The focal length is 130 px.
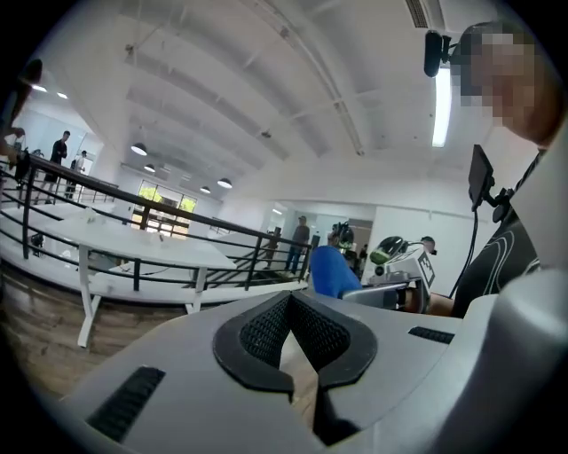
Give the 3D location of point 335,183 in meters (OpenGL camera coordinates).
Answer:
(1.166, 1.030, -3.125)

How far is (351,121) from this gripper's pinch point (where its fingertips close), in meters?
2.911

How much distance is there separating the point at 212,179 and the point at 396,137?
746.6 centimetres

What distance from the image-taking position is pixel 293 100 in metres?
2.120

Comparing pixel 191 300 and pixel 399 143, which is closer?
pixel 191 300

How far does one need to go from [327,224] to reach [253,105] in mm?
4247

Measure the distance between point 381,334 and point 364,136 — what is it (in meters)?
3.371

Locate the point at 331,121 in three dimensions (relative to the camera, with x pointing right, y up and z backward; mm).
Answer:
(924, 2197, -2345)

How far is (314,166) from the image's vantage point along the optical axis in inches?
140.54

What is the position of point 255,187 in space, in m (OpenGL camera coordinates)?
(-1.276, 1.506, -5.090)

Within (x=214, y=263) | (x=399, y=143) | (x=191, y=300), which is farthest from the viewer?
(x=399, y=143)

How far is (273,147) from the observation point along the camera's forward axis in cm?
389.5

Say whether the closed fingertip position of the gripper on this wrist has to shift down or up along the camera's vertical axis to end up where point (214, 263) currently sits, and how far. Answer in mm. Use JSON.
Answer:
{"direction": "down", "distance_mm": 205}

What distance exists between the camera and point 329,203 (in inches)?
132.27

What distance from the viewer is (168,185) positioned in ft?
16.591

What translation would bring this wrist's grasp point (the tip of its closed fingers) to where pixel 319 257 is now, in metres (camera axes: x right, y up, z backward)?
(0.034, 0.011, -0.061)

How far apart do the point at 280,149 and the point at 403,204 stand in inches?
147.84

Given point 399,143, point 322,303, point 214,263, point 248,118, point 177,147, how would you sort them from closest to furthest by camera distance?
point 322,303 → point 214,263 → point 399,143 → point 248,118 → point 177,147

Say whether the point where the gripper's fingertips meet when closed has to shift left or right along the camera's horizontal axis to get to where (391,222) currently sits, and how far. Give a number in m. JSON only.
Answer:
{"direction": "right", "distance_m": 2.016}

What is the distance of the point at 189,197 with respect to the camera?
591.1 centimetres

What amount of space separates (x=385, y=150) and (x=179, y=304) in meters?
4.395

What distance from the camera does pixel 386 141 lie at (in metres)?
2.191

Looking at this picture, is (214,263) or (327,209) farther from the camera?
(327,209)

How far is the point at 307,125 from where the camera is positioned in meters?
2.696

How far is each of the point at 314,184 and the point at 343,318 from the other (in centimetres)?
369.2

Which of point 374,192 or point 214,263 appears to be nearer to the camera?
point 214,263

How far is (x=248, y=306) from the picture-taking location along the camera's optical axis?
3.08 inches
